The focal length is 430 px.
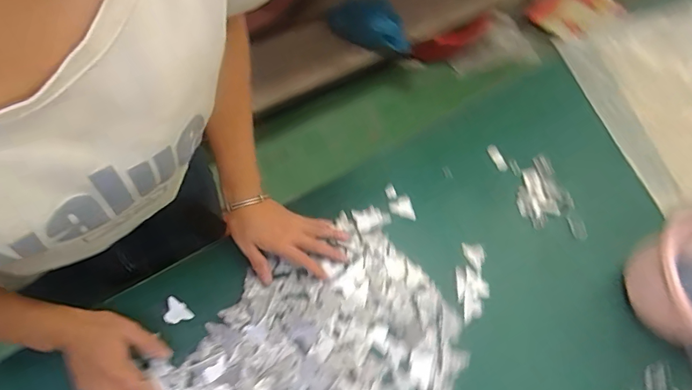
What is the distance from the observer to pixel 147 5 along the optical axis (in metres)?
0.228

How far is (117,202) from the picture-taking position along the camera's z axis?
0.289 meters

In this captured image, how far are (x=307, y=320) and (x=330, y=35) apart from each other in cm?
110.3

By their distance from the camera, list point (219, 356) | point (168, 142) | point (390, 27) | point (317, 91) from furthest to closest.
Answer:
point (317, 91) > point (390, 27) > point (219, 356) > point (168, 142)

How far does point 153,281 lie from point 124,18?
1.224ft

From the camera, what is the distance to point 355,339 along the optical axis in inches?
20.36

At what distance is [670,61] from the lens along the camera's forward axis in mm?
732

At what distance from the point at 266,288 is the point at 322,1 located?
1.099 meters

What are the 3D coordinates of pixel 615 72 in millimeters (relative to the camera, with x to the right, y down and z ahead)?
(461, -209, 745)

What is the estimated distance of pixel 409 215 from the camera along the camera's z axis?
0.596 meters

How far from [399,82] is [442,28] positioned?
0.806 feet

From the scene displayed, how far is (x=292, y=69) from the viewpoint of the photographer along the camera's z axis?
145.2cm

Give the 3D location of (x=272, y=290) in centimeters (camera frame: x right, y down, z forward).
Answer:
(-9.1, 11.9, 53.4)

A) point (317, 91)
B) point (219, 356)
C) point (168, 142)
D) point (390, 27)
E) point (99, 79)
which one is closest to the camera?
point (99, 79)

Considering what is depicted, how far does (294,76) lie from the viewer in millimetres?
1456

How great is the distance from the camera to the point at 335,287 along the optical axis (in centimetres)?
54.4

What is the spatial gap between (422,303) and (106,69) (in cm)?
44.1

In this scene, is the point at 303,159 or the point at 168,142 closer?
the point at 168,142

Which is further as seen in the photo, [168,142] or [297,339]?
[297,339]

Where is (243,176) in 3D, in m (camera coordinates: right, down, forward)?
(-0.124, -0.022, 0.520)

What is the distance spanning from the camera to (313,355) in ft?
1.647

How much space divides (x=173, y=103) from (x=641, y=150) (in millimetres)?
695

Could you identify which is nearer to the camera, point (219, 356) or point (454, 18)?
point (219, 356)
